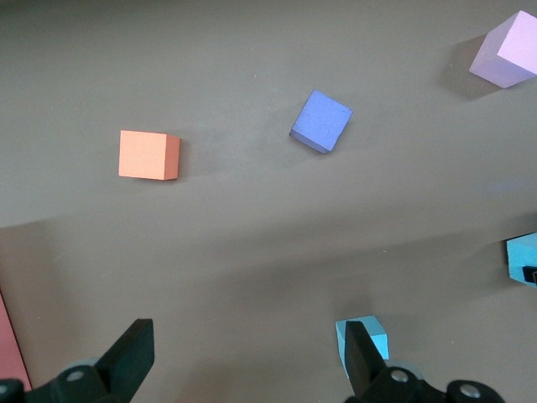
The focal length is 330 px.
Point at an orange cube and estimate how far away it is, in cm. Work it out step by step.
Position in the image: (148, 154)
Edges: (119, 153), (178, 158)
Span in pixels = sqrt((178 - 119)^2 + (158 - 153)^2) = 59 px
Actual span ≈ 7.8 cm
Depth = focal length * actual span / span in pixels = 330 * 7.8 / 59 = 43.6 cm
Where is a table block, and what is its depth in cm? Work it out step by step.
Position in the image: (523, 247)
Edges: (521, 236), (521, 282)
Span in pixels = 282 - 236 = 46 px
Actual span ≈ 6.7 cm
Depth = focal length * actual span / span in pixels = 330 * 6.7 / 46 = 48.1 cm
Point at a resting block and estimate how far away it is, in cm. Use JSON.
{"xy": [506, 59], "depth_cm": 41.2}
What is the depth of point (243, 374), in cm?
51.5
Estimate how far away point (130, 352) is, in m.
0.125
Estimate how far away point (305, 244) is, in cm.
49.4
